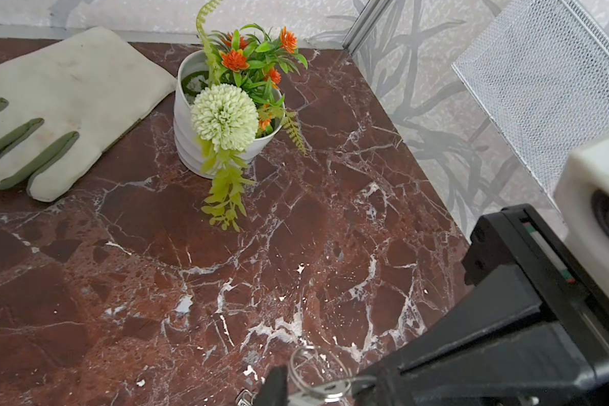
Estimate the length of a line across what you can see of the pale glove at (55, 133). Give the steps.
Physical size ≈ 15.0 cm
Edges: (6, 62), (84, 173)
Size in the image = √((84 − 6)² + (173 − 62)²) = 136 px
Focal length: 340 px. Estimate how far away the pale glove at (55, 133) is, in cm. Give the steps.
Depth = focal length × physical size / size in the image = 340 × 15.0 / 136 = 37.5 cm
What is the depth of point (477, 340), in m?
0.132
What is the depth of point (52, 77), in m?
0.410
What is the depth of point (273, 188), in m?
0.529
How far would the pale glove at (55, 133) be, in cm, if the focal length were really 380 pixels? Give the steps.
Depth = focal length × physical size / size in the image = 380 × 15.0 / 136 = 41.9 cm
